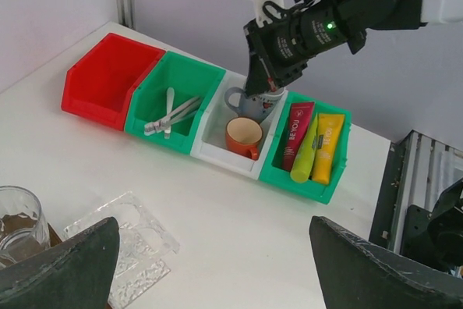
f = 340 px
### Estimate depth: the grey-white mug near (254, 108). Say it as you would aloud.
fifty-eight centimetres

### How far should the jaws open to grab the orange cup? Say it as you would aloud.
six centimetres

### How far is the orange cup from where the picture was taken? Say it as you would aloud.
fifty-seven centimetres

